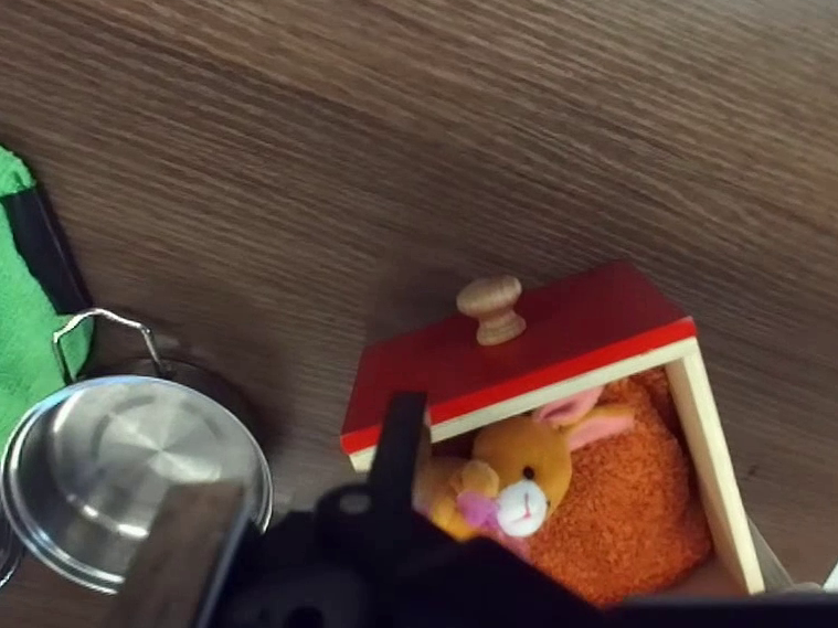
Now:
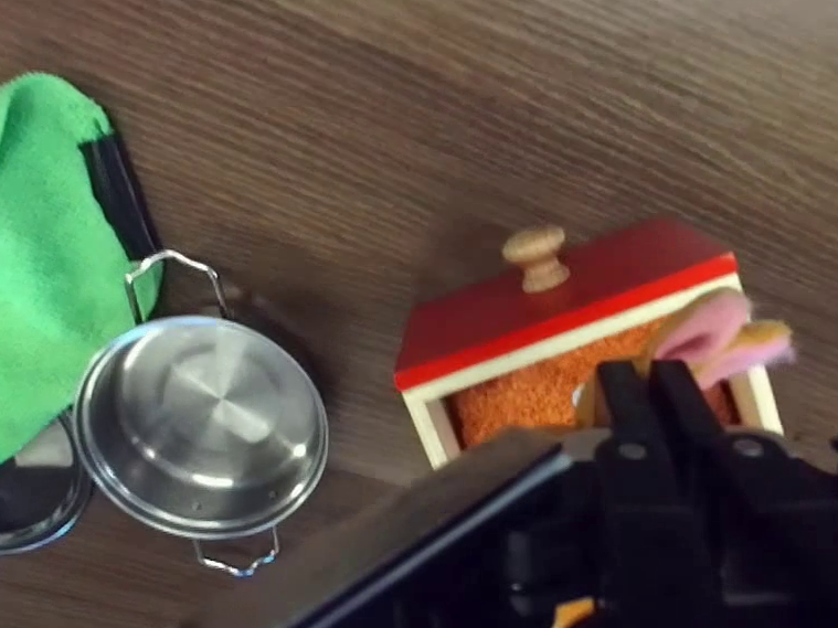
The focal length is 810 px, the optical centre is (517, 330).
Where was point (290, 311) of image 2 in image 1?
[231, 362]
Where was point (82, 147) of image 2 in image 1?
[2, 200]
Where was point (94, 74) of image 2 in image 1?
[13, 124]
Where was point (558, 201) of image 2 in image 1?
[507, 245]
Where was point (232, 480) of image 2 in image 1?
hidden
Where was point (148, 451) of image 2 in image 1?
[85, 508]
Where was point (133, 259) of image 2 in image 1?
[61, 313]
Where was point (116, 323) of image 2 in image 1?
[45, 378]
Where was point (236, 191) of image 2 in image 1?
[170, 241]
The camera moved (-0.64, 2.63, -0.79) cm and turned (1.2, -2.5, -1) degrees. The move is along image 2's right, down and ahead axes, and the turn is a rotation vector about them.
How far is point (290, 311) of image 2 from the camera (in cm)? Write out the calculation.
In image 1: (231, 362)
Lens distortion: small
Corrected for the turn = (231, 362) rotated by (-1.2, 2.5, 1) degrees = (269, 374)
Shift in y = 374 - 311 = 63 px
Pixels from centre = 374 - 330 = 44 px
Depth = (focal length * move down - pixels from centre * move ahead) / shift = (810 * 2.63 - 44 * (-0.79)) / 63 = (2130.3 - (-34.76)) / 63 = 2165.06 / 63 = 34.4 cm
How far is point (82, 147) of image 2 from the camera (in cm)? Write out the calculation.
In image 1: (2, 200)
Lens distortion: small
Corrected for the turn = (2, 200) rotated by (-1.2, 2.5, 1) degrees = (54, 212)
Shift in y = 212 - 147 = 65 px
Pixels from centre = 212 - 330 = -118 px
Depth = (focal length * move down - pixels from centre * move ahead) / shift = (810 * 2.63 - (-118) * (-0.79)) / 65 = (2130.3 - 93.22) / 65 = 2037.08 / 65 = 31.3 cm
